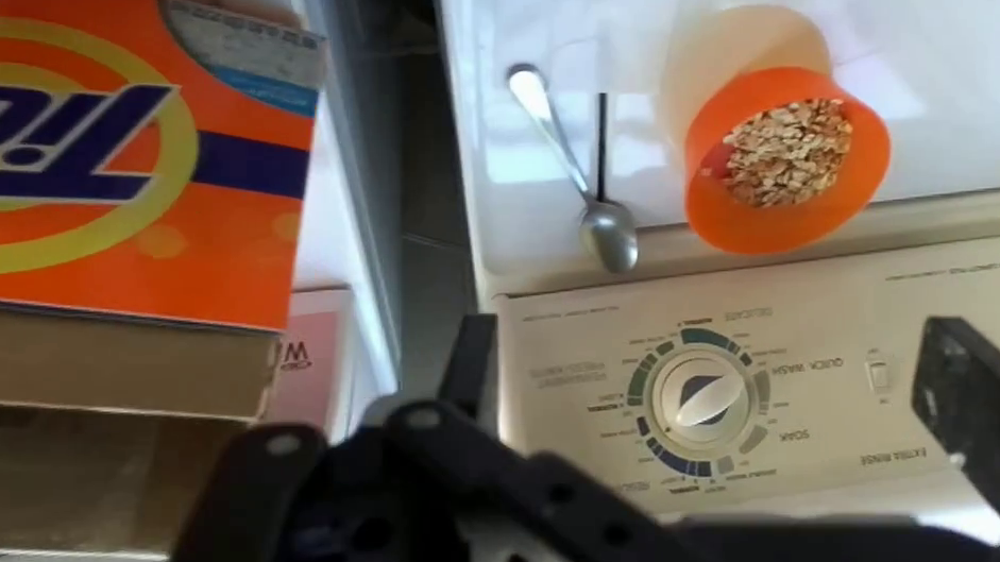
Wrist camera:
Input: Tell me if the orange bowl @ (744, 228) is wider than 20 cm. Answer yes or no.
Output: no
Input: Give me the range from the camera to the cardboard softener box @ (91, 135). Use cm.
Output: 29.2
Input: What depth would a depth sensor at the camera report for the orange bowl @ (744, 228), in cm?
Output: 49.0
